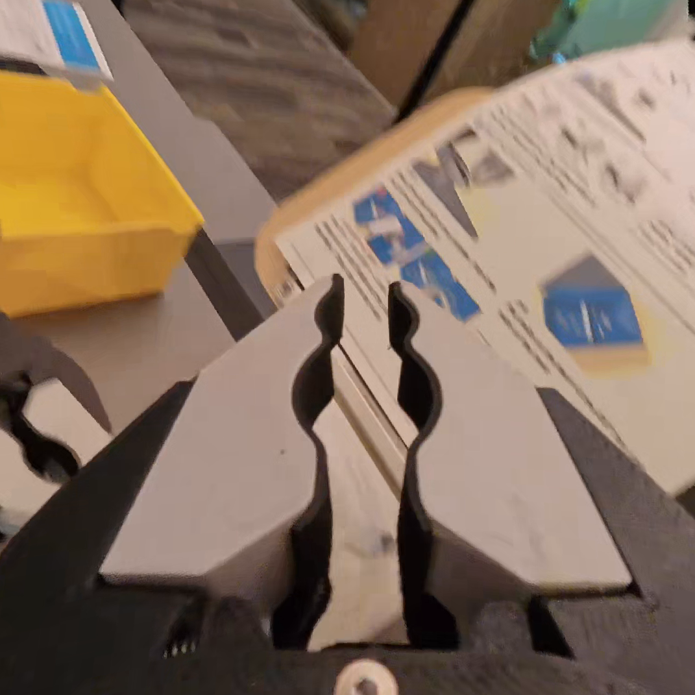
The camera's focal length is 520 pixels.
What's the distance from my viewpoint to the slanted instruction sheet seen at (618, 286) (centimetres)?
32.4
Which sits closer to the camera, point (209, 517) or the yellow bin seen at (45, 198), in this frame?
point (209, 517)
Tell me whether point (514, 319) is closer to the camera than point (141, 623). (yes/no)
No.
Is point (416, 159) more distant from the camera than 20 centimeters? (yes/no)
Yes.
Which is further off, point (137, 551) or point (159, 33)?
point (159, 33)
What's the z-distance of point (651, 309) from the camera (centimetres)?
31.4
